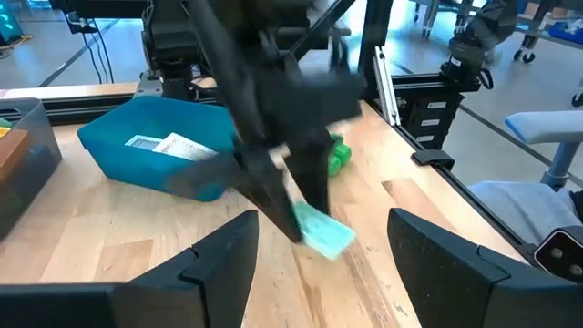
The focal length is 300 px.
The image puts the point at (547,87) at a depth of 2.9 m.
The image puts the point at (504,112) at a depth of 2.4 m.
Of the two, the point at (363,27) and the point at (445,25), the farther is the point at (445,25).
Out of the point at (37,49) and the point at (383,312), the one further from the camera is the point at (37,49).
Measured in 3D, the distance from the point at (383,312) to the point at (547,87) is 3.8 m.
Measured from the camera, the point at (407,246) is 0.1 m away.
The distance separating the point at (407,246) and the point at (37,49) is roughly 4.7 m.
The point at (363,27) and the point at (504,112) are 2.5 m apart.
